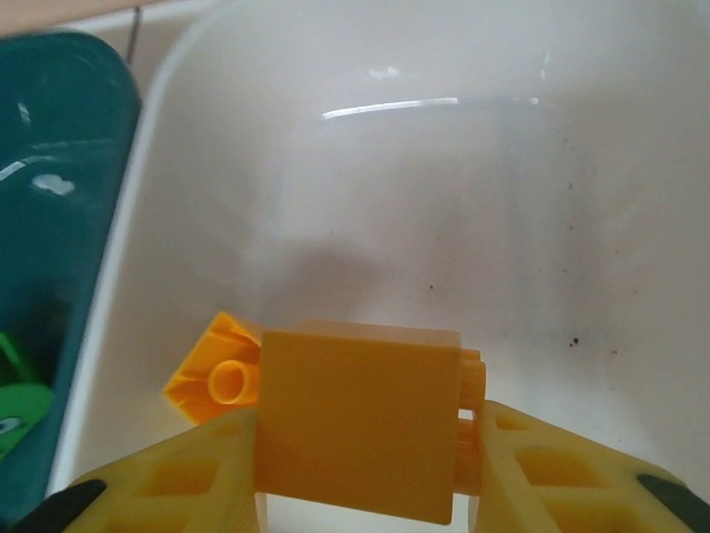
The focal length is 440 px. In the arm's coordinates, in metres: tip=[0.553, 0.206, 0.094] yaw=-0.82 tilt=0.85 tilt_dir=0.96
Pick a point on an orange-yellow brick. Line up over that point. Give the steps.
Orange-yellow brick: at (361, 426)
Going straight down, the gripper lands at: (364, 433)
Gap right in the picture ≈ 0.003 m
Gap up in the picture ≈ 0.002 m
Picture right, in the arm's axes = (cos(yaw), sin(yaw)) = (cos(-0.82), sin(-0.82)) = (0.682, -0.731)
Picture up, in the arm's axes = (-sin(yaw), cos(yaw)) = (0.731, 0.682)
Move = gap right * picture right + gap up * picture up = 0.003 * (0.682, -0.731) + 0.002 * (0.731, 0.682) = (0.004, -0.001) m
New position = tip + move = (0.553, 0.206) + (0.004, -0.001) = (0.557, 0.205) m
Distance to move = sqrt(0.004^2 + (-0.001)^2) = 0.004 m
Already lined up (within 0.02 m)? 0.004 < 0.02, so yes
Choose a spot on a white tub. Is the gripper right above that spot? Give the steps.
White tub: at (444, 200)
Going straight down, the gripper lands at: (364, 433)
Gap right in the picture ≈ 0.020 m
Gap up in the picture ≈ 0.088 m
Picture right, in the arm's axes = (cos(yaw), sin(yaw)) = (cos(-0.82), sin(-0.82)) = (0.682, -0.731)
Picture up, in the arm's axes = (-sin(yaw), cos(yaw)) = (0.731, 0.682)
Move = gap right * picture right + gap up * picture up = 0.020 * (0.682, -0.731) + 0.088 * (0.731, 0.682) = (0.078, 0.045) m
New position = tip + move = (0.553, 0.206) + (0.078, 0.045) = (0.631, 0.251) m
Distance to move = sqrt(0.078^2 + 0.045^2) = 0.090 m
Lined up (within 0.02 m)? 0.090 >= 0.02, so no
